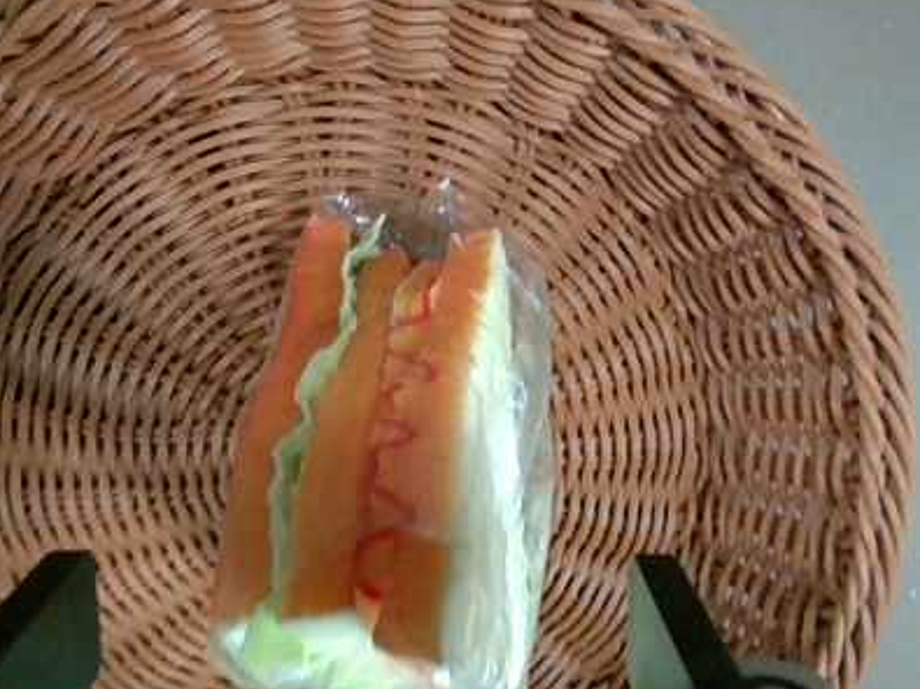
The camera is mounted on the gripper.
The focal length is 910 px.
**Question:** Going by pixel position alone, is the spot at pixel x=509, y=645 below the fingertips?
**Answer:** Yep.

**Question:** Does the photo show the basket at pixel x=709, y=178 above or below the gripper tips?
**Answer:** Above.

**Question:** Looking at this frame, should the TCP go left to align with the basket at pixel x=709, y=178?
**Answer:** Nope.

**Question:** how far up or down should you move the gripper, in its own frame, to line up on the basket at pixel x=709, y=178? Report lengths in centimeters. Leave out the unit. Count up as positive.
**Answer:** 6.7

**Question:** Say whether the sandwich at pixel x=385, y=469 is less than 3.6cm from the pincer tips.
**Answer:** Yep.

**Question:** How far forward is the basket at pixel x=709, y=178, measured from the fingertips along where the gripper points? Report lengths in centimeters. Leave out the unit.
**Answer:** 8.3

